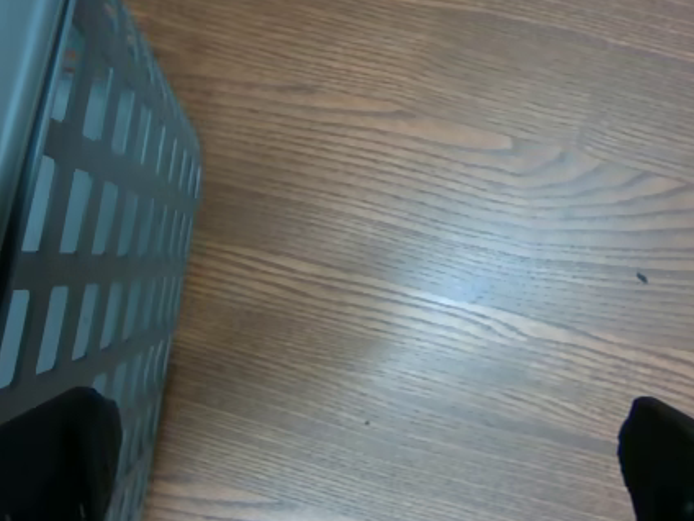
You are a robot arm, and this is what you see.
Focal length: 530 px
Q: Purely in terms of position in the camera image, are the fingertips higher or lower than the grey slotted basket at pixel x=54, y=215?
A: In the camera image, the fingertips appear lower than the grey slotted basket at pixel x=54, y=215.
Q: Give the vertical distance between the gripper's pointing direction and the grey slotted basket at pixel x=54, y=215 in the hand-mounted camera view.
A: Go 1.4 cm up.
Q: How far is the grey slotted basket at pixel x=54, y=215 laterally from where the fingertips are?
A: 8.2 cm left to line up with the grey slotted basket at pixel x=54, y=215.
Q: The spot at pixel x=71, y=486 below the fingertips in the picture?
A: Yes.
